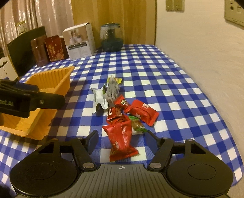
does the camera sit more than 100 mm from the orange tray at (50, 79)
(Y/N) Y
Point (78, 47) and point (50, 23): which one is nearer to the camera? I'd say point (78, 47).
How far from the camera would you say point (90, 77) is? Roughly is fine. About 401 mm from the camera.
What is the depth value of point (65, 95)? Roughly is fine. 335 mm.
